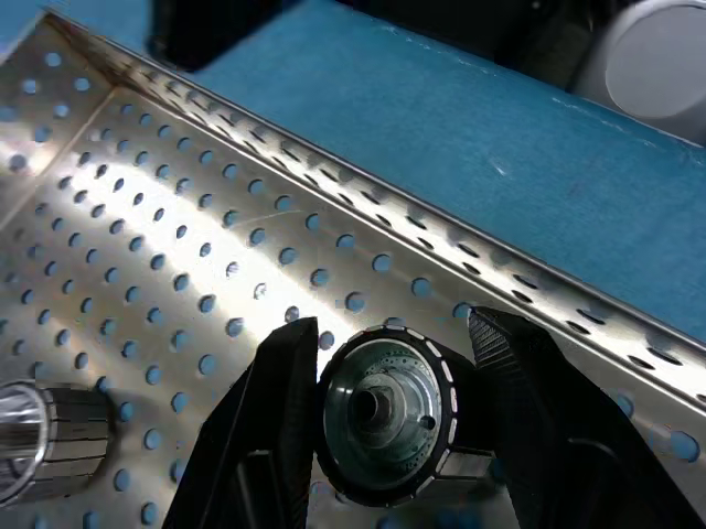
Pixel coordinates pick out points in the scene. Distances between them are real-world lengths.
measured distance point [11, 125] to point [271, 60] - 13.0 cm
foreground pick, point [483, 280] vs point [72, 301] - point [483, 280]
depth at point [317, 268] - 16.3 cm
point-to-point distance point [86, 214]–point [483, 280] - 18.5 cm
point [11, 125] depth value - 20.6 cm
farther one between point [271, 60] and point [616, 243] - point [271, 60]
